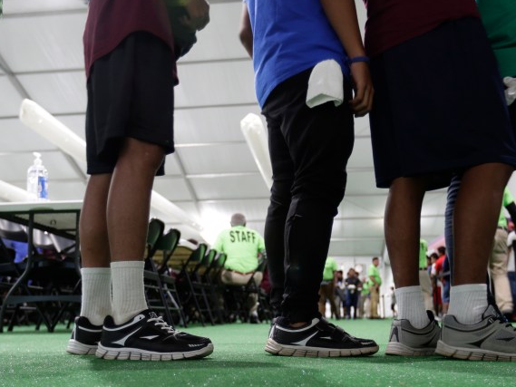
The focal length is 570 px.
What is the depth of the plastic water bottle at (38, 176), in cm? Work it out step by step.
Edge pixels: (37, 152), (37, 199)
True size ≈ 34.7 cm
Size in pixels = 199 - 152 = 47 px
Depth = focal length · true size / size in pixels = 570 · 34.7 / 47 = 420.8 cm
